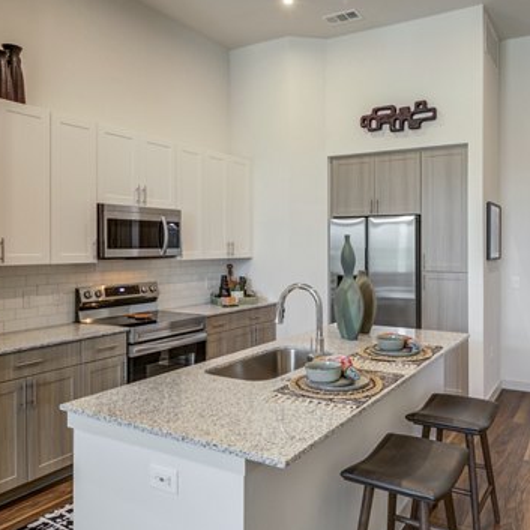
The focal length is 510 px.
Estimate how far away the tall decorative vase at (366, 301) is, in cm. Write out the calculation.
Endpoints: (363, 270), (368, 334)
Physical span ≈ 38.6 cm
Apparent span = √((368 − 363)² + (334 − 270)²) = 64 px
Distance from the camera = focal length × physical span / apparent span = 510 × 38.6 / 64 = 307.6 cm
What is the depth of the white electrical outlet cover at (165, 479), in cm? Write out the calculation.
Endpoints: (164, 465), (164, 491)
Physical span ≈ 8.3 cm
Apparent span = 491 − 465 = 26 px
Distance from the camera = focal length × physical span / apparent span = 510 × 8.3 / 26 = 162.8 cm
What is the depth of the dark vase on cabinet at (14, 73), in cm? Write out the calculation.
Endpoints: (11, 43), (22, 103)
Physical span ≈ 38.3 cm
Apparent span = √((22 − 11)² + (103 − 43)²) = 61 px
Distance from the camera = focal length × physical span / apparent span = 510 × 38.3 / 61 = 320.2 cm
